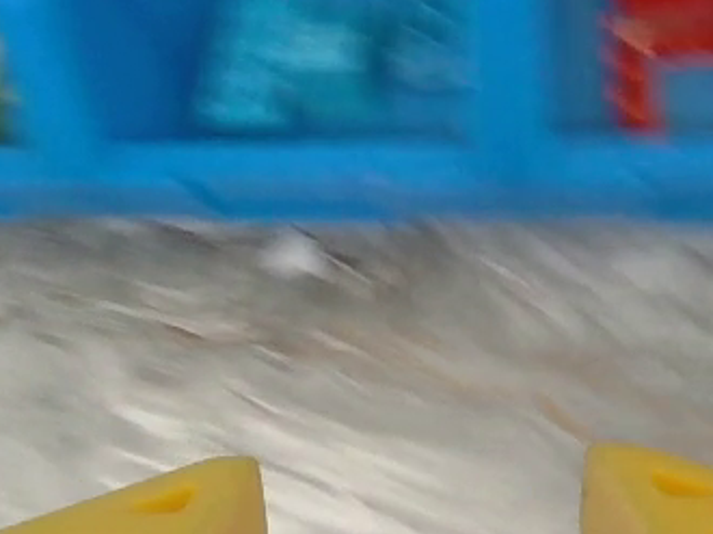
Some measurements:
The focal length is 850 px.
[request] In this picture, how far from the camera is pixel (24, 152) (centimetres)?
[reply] The camera is 30.3 cm from pixel (24, 152).
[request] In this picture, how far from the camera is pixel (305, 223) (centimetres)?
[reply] The camera is 33.2 cm from pixel (305, 223).
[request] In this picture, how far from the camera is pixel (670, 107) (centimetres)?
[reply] The camera is 30.6 cm from pixel (670, 107).
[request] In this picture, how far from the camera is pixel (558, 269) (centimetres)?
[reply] The camera is 30.0 cm from pixel (558, 269).
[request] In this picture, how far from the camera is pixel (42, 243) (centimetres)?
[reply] The camera is 36.0 cm from pixel (42, 243).
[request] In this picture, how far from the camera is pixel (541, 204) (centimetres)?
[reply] The camera is 26.7 cm from pixel (541, 204).
